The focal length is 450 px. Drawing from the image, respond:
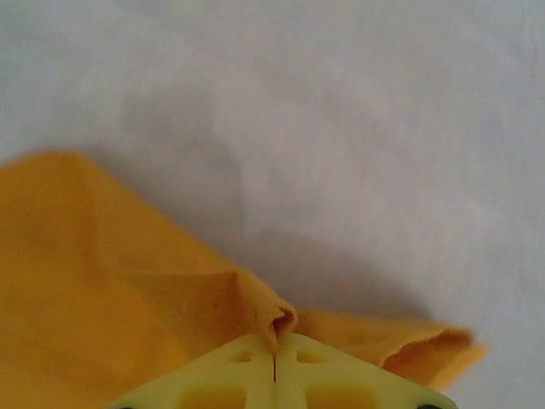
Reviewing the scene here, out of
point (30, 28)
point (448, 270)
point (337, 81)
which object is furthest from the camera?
point (448, 270)

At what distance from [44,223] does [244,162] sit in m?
0.074

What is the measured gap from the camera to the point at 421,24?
172 mm

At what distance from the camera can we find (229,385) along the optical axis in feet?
0.232

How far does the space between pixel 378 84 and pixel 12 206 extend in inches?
5.51

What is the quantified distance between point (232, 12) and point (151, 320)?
11.7 centimetres

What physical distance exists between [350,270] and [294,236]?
28 millimetres

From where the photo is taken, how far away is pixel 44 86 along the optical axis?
148 millimetres

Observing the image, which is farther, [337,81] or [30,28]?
[337,81]

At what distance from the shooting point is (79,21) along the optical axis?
5.78 inches

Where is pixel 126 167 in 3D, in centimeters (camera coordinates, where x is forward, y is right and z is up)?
(15.8, -5.2, 1.3)

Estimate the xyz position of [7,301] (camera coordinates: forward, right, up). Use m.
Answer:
(0.157, -0.093, -0.034)

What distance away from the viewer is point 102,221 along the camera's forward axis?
0.160m

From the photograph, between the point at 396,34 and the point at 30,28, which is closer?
the point at 30,28

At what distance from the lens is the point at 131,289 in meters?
0.166

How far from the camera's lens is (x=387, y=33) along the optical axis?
0.556 ft

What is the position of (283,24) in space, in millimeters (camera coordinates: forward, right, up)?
(161, 4, 65)

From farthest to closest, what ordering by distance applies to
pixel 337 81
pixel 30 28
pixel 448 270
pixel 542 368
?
pixel 542 368 > pixel 448 270 > pixel 337 81 > pixel 30 28

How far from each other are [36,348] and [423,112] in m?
0.171

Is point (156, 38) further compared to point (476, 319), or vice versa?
point (476, 319)

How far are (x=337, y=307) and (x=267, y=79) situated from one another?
95 mm

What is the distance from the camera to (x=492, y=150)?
188 millimetres

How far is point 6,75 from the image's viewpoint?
14.5cm
